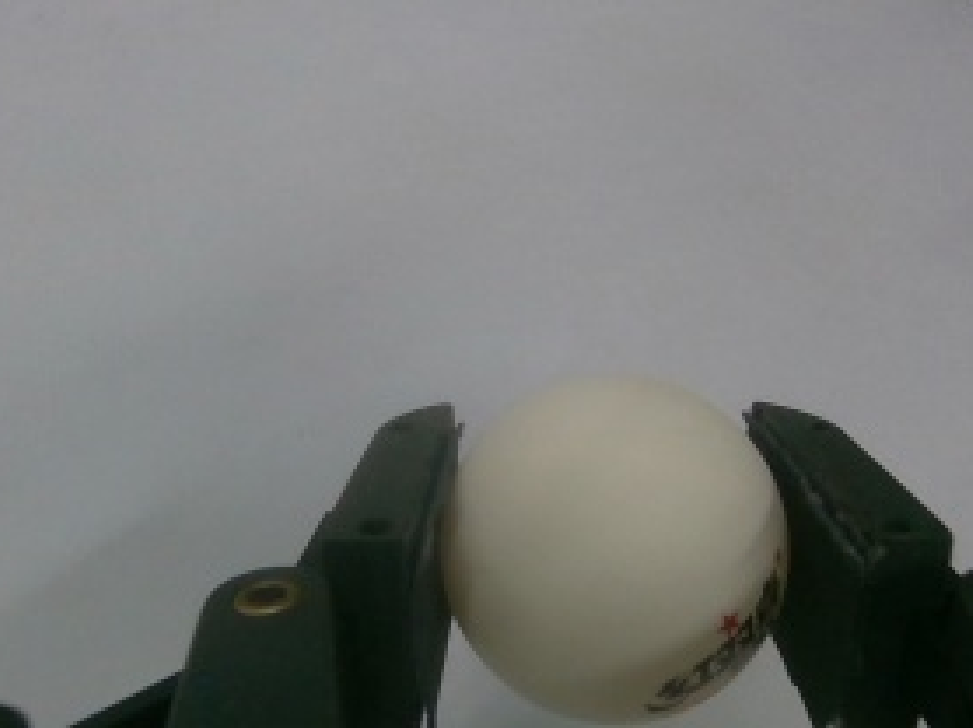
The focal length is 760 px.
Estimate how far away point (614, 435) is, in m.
0.07
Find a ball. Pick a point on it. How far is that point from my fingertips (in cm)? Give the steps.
Where the fingertips would meet: at (593, 470), depth ≈ 11.4 cm
Ball: at (614, 544), depth ≈ 6.7 cm
Ahead = object depth - fingertip depth = 6.7 - 11.4 = -4.7 cm
Right of the fingertips ≈ -0.2 cm
Down from the fingertips ≈ 0.3 cm
Total distance = sqrt(ahead^2 + right^2 + down^2) = sqrt((-4.7)^2 + (-0.2)^2 + 0.3^2) = 4.7 cm
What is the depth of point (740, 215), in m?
0.25
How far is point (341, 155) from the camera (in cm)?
22.9
